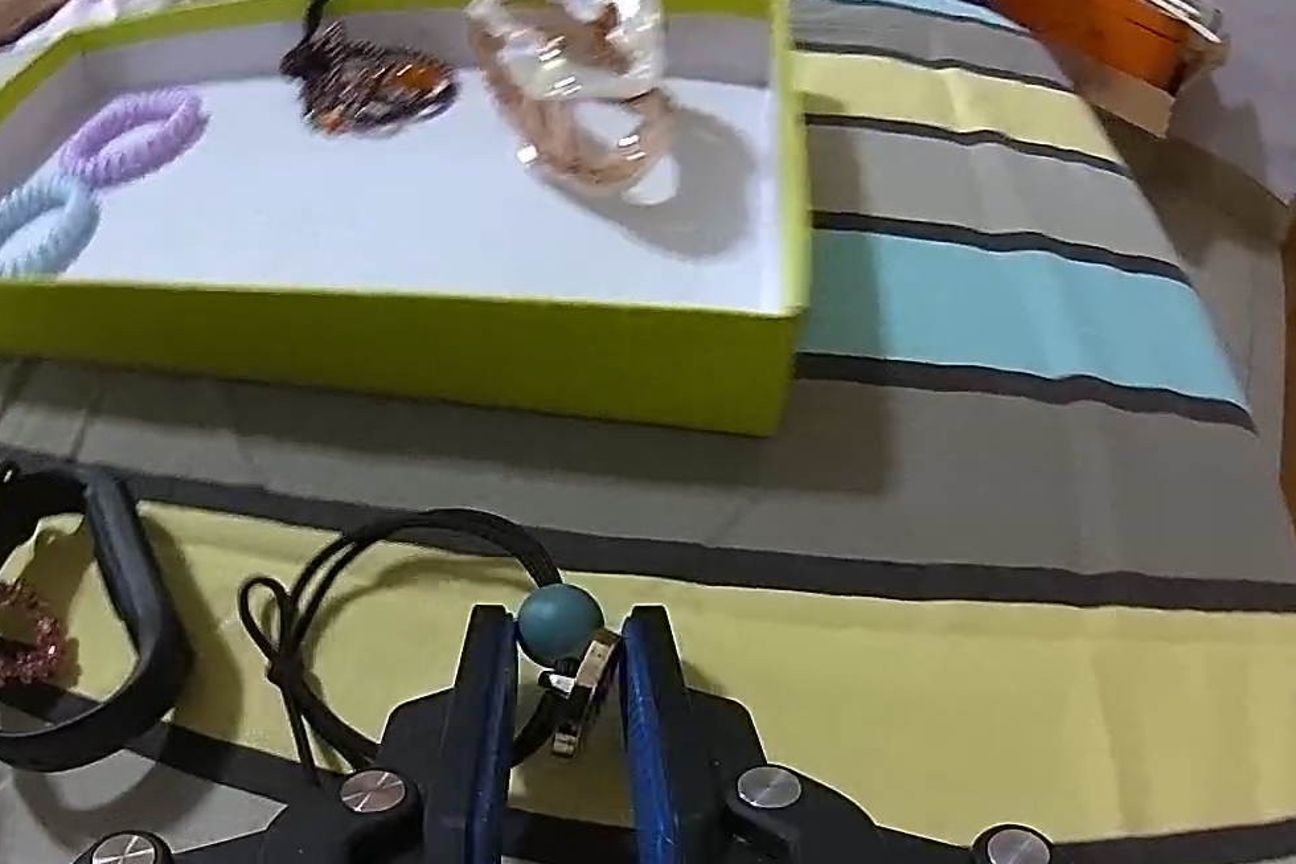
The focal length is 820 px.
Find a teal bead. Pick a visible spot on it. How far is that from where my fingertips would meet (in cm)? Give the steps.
Where the fingertips would meet: at (567, 654), depth ≈ 12.9 cm
Teal bead: at (554, 625), depth ≈ 12.0 cm
Forward = object depth - fingertip depth = 12.0 - 12.9 = -0.9 cm
Right of the fingertips ≈ -0.2 cm
Down from the fingertips ≈ -0.7 cm
Distance = sqrt(forward^2 + right^2 + down^2) = sqrt((-0.9)^2 + (-0.2)^2 + (-0.7)^2) = 1.2 cm
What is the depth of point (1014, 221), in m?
0.20
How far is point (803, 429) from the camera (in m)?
0.16
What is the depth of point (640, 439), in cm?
16.1
